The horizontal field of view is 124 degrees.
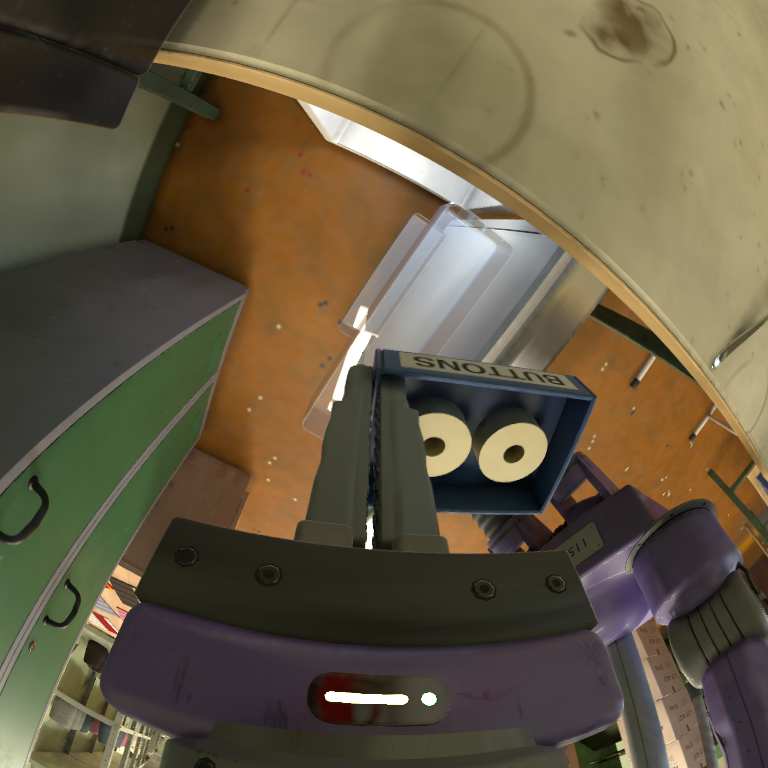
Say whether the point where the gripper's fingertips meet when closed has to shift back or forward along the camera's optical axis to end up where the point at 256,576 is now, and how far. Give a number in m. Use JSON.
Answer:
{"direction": "back", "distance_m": 0.118}

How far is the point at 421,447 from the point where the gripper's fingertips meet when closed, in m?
0.06

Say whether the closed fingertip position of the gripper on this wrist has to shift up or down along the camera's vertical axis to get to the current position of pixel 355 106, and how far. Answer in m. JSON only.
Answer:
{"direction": "up", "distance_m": 0.130}

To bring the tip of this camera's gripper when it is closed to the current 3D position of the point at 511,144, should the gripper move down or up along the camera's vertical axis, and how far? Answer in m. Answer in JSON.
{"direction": "up", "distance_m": 0.114}

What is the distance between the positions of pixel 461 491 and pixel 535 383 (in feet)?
0.26

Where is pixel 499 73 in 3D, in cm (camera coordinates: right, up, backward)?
(5.6, 15.0, -11.9)

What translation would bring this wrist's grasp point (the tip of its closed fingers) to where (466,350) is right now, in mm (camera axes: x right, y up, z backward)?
(95, 36, -214)

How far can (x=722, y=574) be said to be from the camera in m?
0.24

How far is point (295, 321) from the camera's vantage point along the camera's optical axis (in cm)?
107.3

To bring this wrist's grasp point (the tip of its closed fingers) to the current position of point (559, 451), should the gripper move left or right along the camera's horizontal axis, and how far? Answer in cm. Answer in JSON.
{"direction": "right", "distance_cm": 10.1}

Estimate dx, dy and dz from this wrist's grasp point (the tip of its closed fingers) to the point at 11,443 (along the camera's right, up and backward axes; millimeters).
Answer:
(-423, -69, -74)

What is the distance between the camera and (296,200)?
912 mm

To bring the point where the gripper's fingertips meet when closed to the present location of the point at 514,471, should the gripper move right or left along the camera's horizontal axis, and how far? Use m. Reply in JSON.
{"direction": "right", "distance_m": 0.074}

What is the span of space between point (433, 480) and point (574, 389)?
94 mm

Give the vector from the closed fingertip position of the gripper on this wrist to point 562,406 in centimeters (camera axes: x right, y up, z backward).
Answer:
(10.3, -1.3, -1.1)

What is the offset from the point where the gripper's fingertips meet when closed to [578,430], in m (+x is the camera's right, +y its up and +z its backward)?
(0.104, -0.024, 0.006)

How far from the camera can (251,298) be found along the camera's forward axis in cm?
103.8

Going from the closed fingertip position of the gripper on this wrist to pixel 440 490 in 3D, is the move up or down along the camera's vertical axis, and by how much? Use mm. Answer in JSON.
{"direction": "down", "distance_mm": 62}

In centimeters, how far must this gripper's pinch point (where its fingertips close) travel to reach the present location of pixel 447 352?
27.7

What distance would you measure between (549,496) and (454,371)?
98 millimetres
